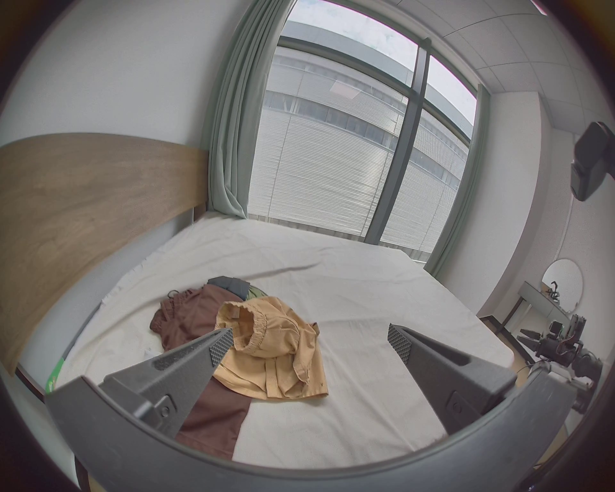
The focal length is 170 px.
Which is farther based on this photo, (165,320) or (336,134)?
(336,134)

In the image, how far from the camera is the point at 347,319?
1.909 feet

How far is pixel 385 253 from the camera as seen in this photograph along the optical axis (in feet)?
4.808

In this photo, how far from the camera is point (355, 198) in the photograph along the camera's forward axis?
1518 millimetres

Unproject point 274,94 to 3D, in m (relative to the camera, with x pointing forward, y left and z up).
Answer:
(1.018, 0.261, 1.210)

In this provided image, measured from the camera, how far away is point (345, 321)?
569 millimetres

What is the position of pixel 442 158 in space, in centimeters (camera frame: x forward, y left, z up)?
(139.2, -150.9, 98.6)

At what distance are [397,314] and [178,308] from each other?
32.92 inches

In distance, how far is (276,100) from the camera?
3.417 feet

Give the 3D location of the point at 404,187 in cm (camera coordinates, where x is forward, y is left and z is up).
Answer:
(147.2, -97.9, 58.9)

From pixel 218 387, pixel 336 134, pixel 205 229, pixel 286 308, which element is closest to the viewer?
pixel 218 387

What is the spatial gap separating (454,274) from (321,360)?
7.063 feet

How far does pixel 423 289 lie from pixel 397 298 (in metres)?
0.365

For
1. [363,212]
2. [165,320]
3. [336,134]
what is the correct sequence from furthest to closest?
1. [363,212]
2. [336,134]
3. [165,320]

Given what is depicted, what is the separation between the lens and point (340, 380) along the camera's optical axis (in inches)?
14.34

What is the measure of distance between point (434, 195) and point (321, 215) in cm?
134.3

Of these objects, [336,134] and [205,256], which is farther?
[336,134]

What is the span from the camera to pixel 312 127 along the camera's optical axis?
1.187 m

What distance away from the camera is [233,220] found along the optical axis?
1.194m

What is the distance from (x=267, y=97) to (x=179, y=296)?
1.462 meters

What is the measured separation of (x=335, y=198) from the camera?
1.472 m

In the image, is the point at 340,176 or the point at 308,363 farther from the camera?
the point at 340,176

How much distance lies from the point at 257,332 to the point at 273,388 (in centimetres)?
14.6
